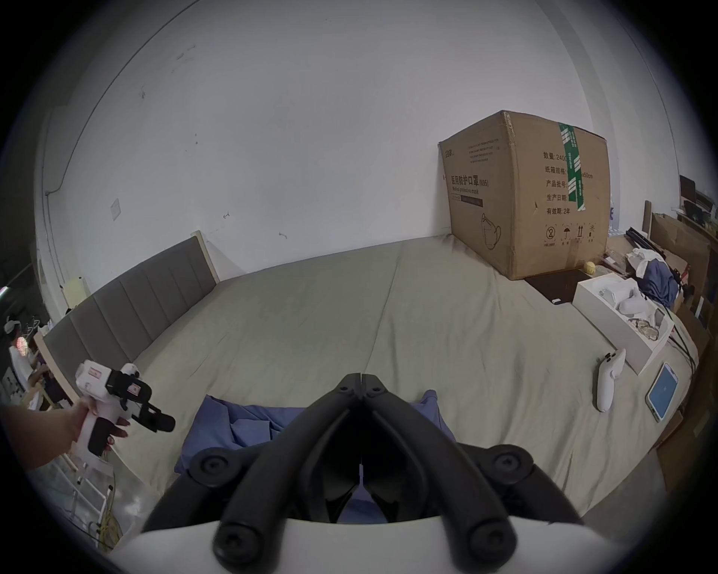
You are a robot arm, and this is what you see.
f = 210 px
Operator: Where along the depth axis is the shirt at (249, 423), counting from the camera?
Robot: Approximately 0.287 m.
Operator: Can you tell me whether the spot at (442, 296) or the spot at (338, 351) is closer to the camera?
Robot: The spot at (338, 351).
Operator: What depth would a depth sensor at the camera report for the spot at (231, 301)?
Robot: Approximately 0.871 m.
